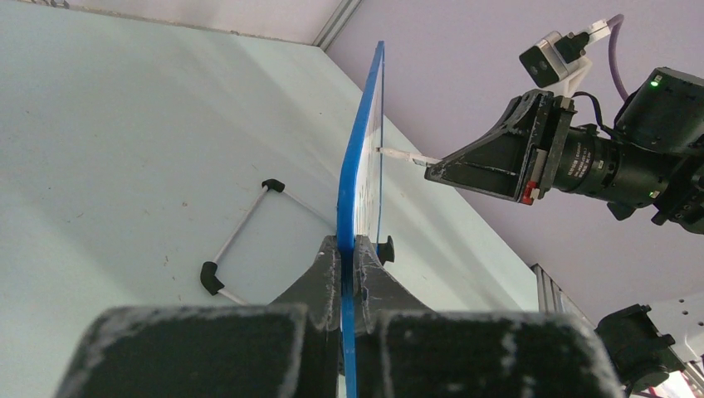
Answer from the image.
Q: Now determine: the spot at pixel (638,52) or the spot at pixel (618,202), which is farther from the camera?
A: It's the spot at pixel (638,52).
Q: Which is at less depth: the spot at pixel (83,207) or the spot at pixel (431,179)?
A: It looks like the spot at pixel (83,207) is nearer.
Q: Do you think the spot at pixel (593,298) or the spot at pixel (615,151) is closer to the camera?
A: The spot at pixel (615,151) is closer.
Q: Estimate depth: the spot at pixel (525,191).
A: 31.2 centimeters or so.
Q: Judging from the image, how far is the spot at pixel (593,298) from the spot at pixel (525,191)?
A: The distance is about 65.6 centimeters.
